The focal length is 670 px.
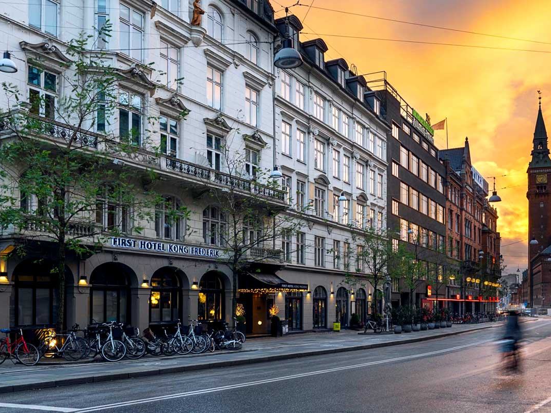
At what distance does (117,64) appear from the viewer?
91.2ft

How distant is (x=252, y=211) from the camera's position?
30874 mm

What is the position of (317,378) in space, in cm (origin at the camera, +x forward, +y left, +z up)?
(1634, -103, -421)

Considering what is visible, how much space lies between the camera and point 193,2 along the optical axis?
1297 inches

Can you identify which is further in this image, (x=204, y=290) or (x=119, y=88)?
(x=204, y=290)

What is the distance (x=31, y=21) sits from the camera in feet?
81.9

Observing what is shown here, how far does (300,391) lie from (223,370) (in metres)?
6.14

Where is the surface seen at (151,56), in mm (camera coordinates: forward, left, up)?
(29933, 5562, 6731)

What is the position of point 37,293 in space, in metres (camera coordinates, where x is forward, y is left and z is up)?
(25.18, 8.98, -3.29)

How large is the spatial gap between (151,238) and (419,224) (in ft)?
151

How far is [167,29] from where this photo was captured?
31.0 m

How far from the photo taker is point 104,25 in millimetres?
25792

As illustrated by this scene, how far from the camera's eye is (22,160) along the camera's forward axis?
23.2 m

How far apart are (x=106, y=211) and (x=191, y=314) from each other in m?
7.42

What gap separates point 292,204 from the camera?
41407mm

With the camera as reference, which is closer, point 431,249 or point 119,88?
point 119,88

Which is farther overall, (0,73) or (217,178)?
(217,178)

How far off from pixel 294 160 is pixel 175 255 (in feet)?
46.4

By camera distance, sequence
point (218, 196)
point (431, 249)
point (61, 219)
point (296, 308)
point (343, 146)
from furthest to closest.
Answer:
1. point (431, 249)
2. point (343, 146)
3. point (296, 308)
4. point (218, 196)
5. point (61, 219)

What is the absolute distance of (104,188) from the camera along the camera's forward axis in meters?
23.3

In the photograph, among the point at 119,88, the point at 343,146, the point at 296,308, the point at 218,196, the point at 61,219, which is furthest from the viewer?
the point at 343,146

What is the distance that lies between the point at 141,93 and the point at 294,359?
13.2 metres

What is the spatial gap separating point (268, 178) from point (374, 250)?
34.7ft
